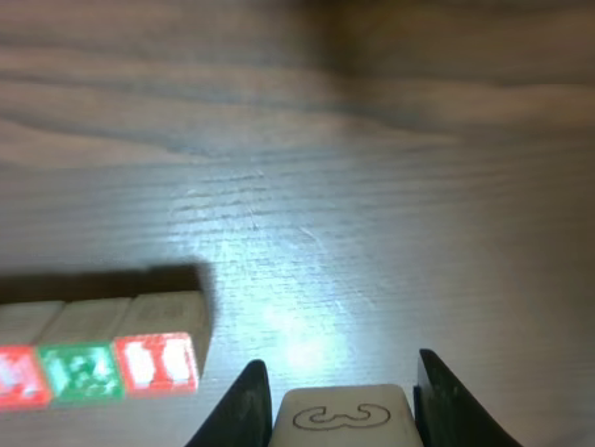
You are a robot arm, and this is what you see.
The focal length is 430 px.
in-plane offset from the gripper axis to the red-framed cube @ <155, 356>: 71 millimeters left, 44 millimeters down
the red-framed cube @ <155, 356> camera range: 171 millimeters
